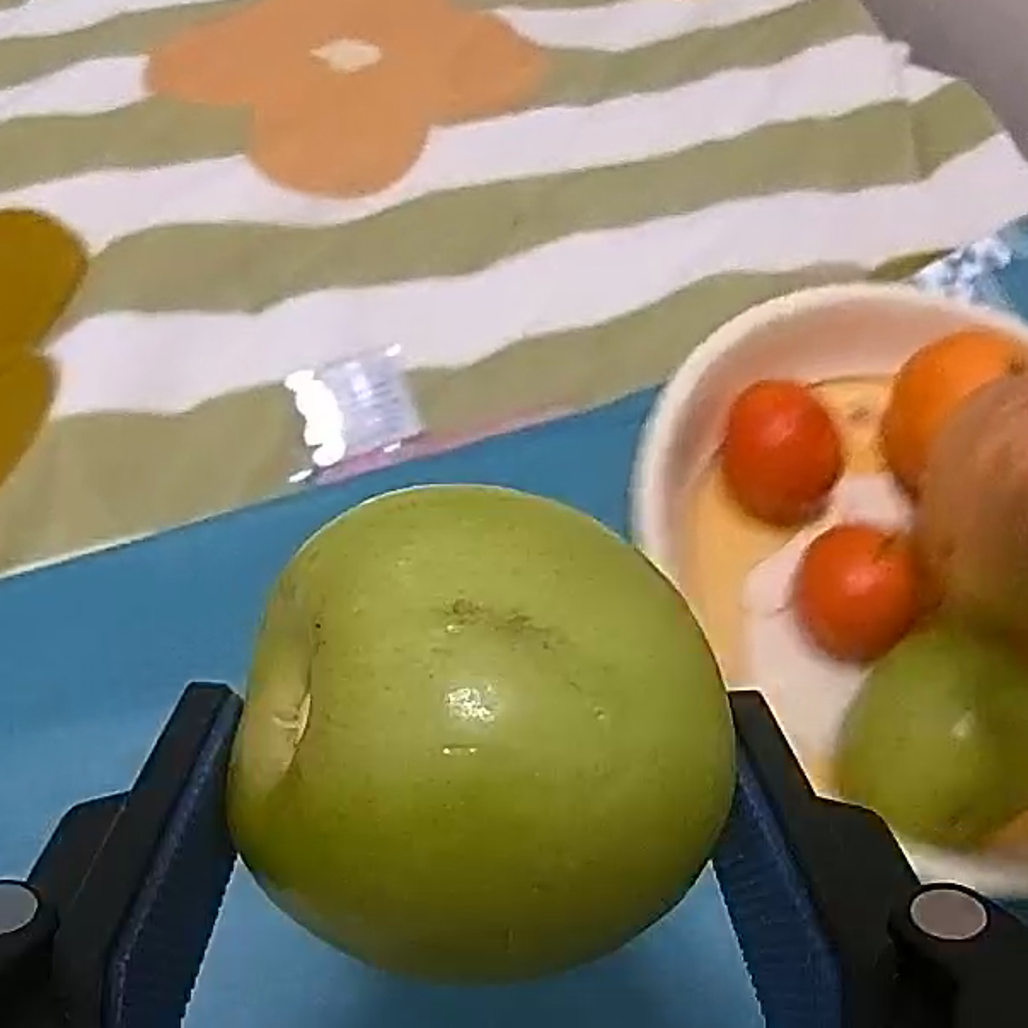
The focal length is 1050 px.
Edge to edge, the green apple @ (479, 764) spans 4.8cm.
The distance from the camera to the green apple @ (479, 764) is 8.4cm.
